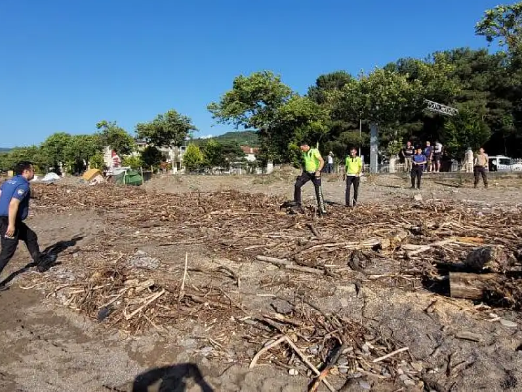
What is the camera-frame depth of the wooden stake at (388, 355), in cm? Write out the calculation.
Opposite edges: (372, 362), (407, 347)
Physical size across the view ≈ 33.4 cm
Size in pixels = √((407 − 372)² + (362 − 347)²) = 38 px
Focal length ≈ 420 px
Depth = focal length × physical size ÷ size in pixels = 420 × 33.4 ÷ 38 = 369.2 cm
